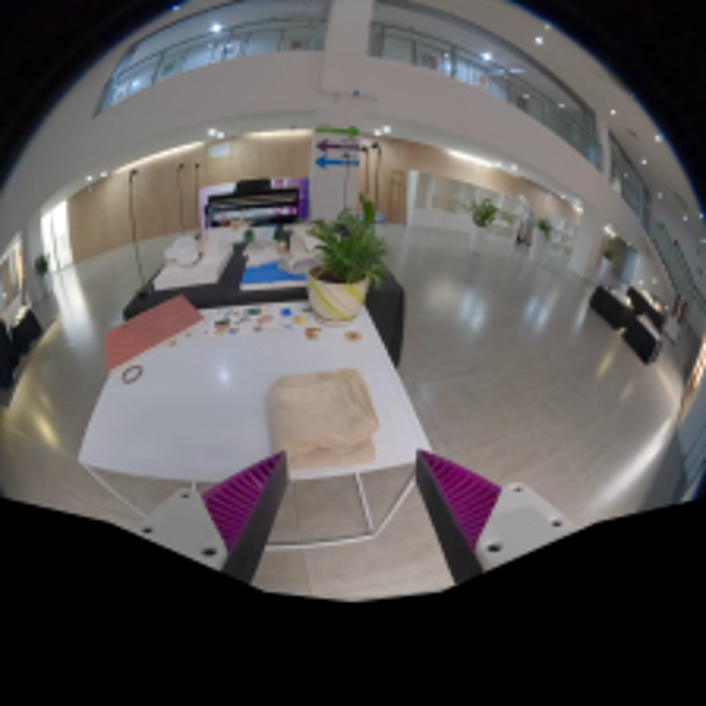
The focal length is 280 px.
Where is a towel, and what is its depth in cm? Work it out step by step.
Position in the image: (323, 420)
Endpoints: (273, 426), (373, 413)
Span in the image = sqrt((373 - 273)^2 + (426 - 413)^2) = 101 px
Physical span: about 18.9 cm
Distance = focal length * physical span / span in the image = 280 * 18.9 / 101 = 52.4 cm
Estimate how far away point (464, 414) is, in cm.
163.8
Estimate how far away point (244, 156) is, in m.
4.15
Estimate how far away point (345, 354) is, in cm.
71.6
